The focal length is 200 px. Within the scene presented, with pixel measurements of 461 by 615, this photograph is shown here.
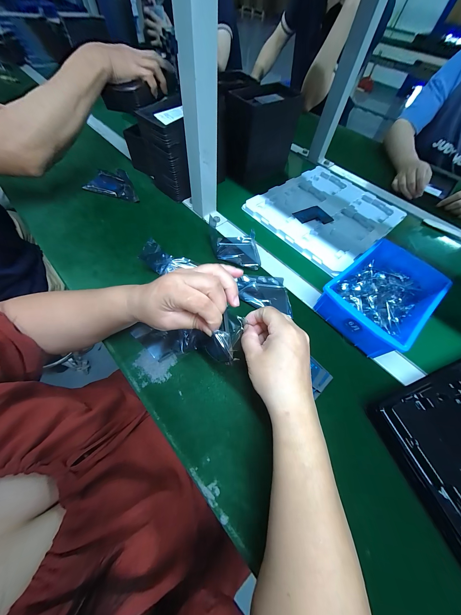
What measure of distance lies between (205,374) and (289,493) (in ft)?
0.530

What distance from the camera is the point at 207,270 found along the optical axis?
206 mm

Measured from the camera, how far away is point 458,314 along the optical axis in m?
0.388

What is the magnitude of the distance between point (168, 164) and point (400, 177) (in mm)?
643

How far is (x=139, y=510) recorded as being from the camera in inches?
7.58

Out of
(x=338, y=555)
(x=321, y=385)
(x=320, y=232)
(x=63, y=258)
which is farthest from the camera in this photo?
(x=320, y=232)

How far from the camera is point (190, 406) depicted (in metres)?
0.269

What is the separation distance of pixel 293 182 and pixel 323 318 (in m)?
0.413

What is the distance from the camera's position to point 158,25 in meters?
1.004

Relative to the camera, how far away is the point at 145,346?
305 mm

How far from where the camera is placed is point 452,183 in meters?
0.621

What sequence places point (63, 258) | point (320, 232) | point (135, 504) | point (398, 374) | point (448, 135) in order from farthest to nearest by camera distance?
point (448, 135) > point (320, 232) > point (63, 258) > point (398, 374) > point (135, 504)

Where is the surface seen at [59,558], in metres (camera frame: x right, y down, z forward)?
(-0.123, 0.182, 0.147)

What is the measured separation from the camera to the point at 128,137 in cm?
50.4

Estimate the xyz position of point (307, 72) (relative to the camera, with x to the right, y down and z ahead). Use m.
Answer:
(0.303, -0.917, 0.793)

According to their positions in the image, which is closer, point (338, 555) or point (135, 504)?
point (338, 555)

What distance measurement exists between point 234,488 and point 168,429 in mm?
100

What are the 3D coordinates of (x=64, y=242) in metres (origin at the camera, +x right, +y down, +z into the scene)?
(-0.329, -0.128, 0.403)

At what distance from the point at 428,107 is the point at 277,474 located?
45.84 inches

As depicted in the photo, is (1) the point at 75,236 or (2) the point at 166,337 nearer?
(2) the point at 166,337

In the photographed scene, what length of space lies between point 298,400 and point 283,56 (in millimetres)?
1522

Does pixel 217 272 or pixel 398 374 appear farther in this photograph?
pixel 398 374

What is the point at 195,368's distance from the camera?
295mm
